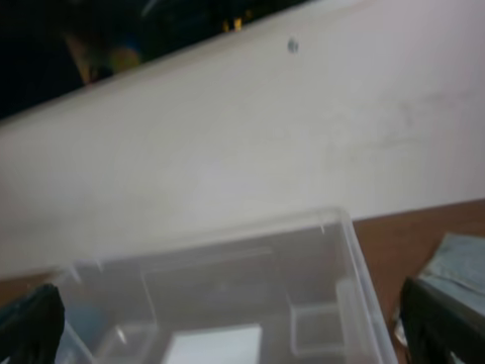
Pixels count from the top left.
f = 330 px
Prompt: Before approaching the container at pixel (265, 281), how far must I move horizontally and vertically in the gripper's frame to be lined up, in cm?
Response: right by 5.8cm, down by 21.8cm

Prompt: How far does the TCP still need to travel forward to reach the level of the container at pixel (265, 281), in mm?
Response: 255mm

